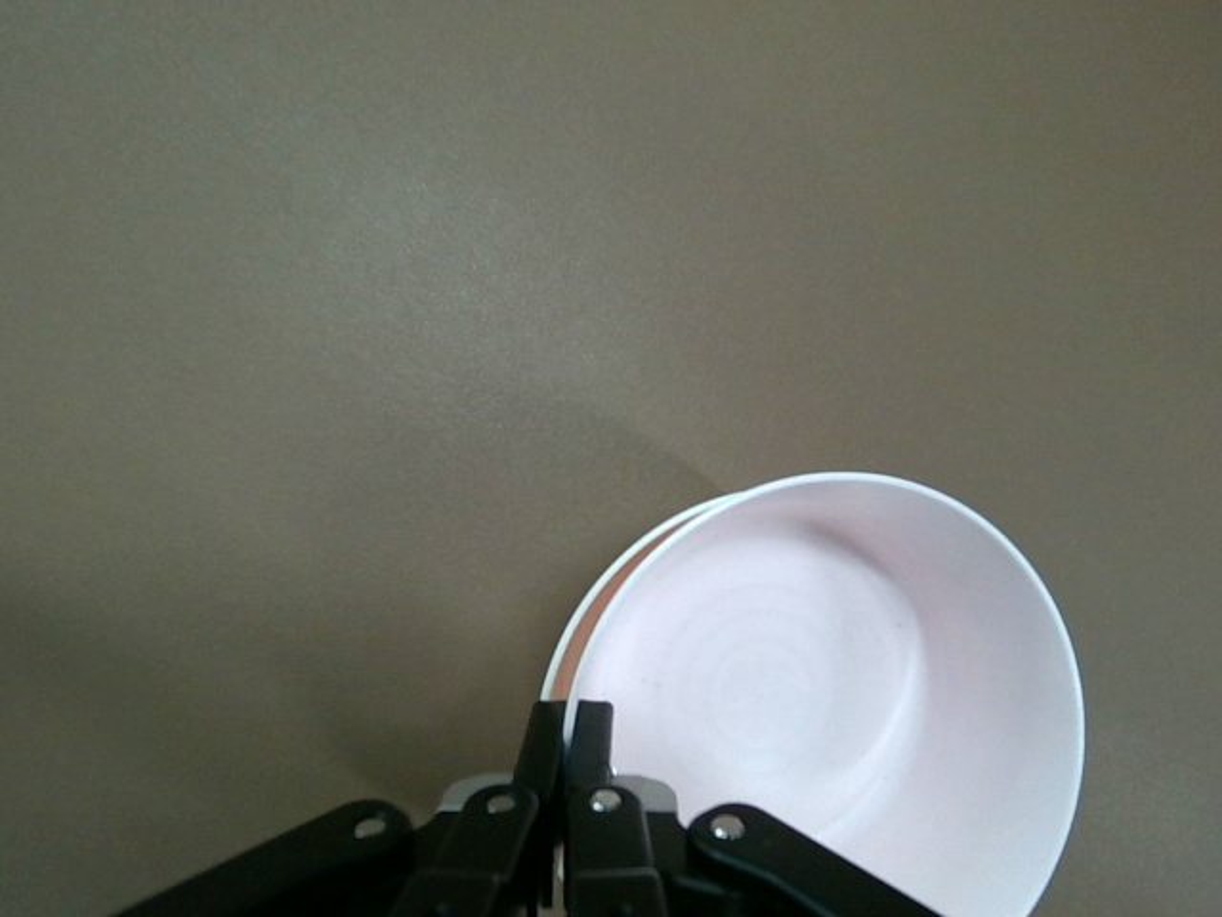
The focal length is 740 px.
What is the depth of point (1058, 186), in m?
0.231
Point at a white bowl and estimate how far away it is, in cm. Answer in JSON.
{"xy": [829, 650], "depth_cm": 19.1}
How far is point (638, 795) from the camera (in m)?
0.129
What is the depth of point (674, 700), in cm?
18.7
